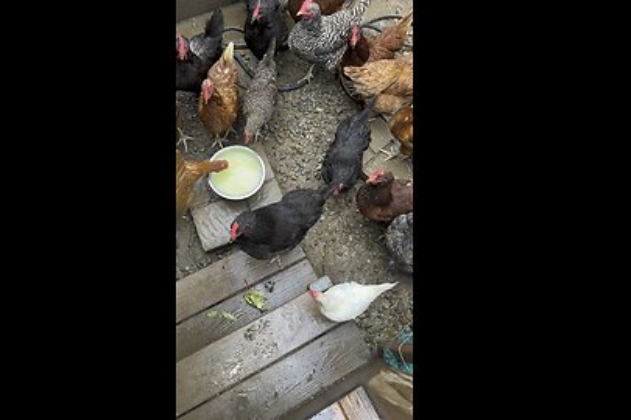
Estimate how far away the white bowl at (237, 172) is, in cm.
299.2
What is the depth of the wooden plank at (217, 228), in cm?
285.9
